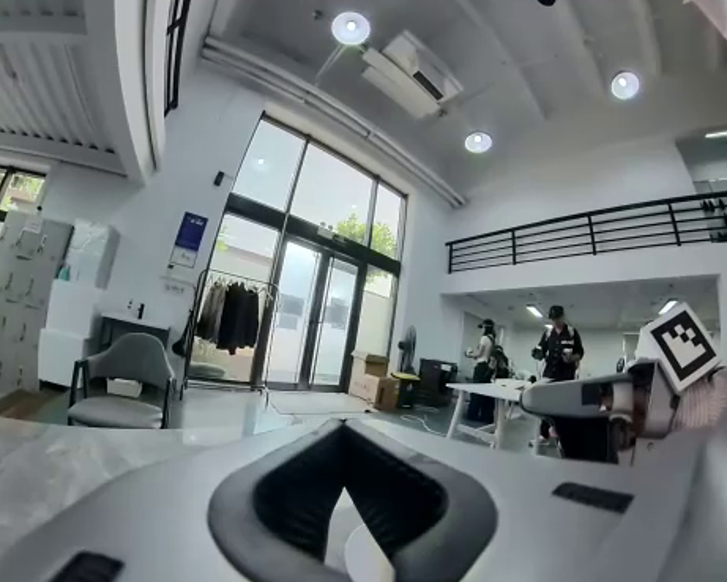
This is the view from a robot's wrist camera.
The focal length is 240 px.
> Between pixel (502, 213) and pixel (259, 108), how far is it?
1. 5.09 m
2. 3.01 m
1
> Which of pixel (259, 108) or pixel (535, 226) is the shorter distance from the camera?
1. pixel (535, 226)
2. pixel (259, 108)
2
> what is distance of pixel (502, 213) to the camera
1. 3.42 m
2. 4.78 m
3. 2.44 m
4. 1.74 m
2
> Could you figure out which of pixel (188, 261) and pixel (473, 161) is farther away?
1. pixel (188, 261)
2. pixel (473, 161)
2
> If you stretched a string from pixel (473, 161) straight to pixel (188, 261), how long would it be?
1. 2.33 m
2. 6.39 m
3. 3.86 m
2
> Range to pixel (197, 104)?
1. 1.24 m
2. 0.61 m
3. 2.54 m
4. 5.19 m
3
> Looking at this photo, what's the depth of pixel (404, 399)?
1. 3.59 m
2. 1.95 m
1
